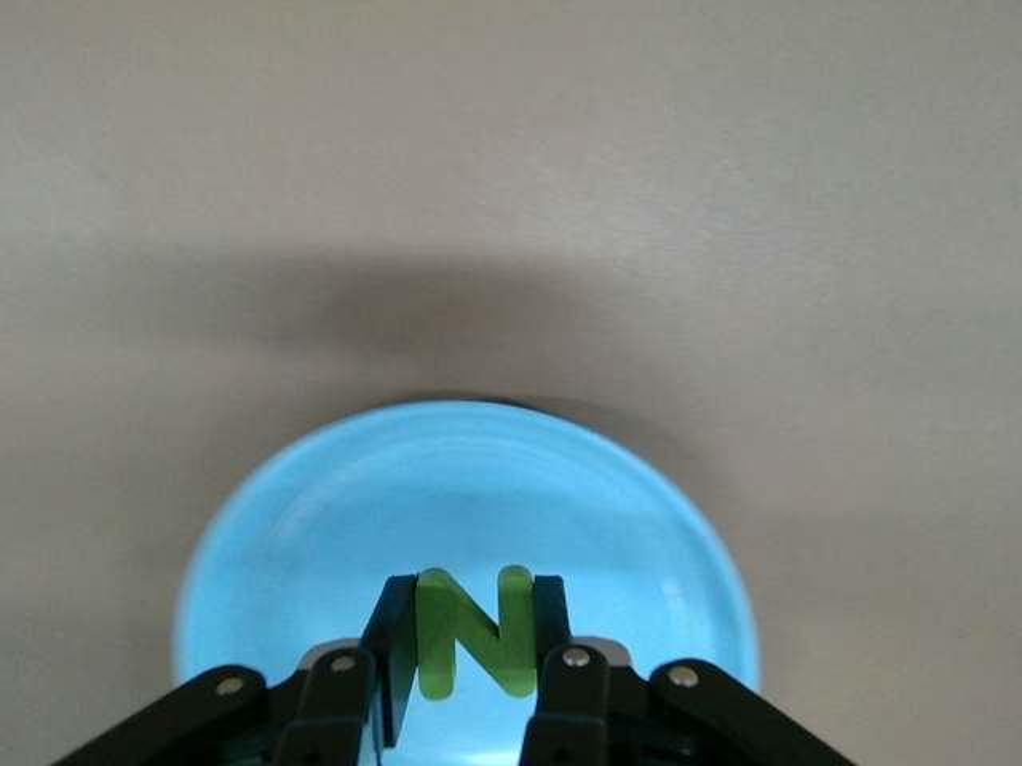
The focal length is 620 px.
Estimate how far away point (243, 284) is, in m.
0.213
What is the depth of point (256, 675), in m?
0.111
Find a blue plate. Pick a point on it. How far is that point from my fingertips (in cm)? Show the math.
Where the fingertips would meet: at (474, 610), depth ~ 16.4 cm
Blue plate: at (467, 487), depth ~ 21.7 cm
Forward = object depth - fingertip depth = 21.7 - 16.4 = 5.3 cm
Right of the fingertips ~ -0.6 cm
Down from the fingertips ~ -2.4 cm
Straight-line distance = sqrt(forward**2 + right**2 + down**2) = sqrt(5.3**2 + (-0.6)**2 + (-2.4)**2) = 5.8 cm
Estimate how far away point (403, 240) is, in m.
0.208
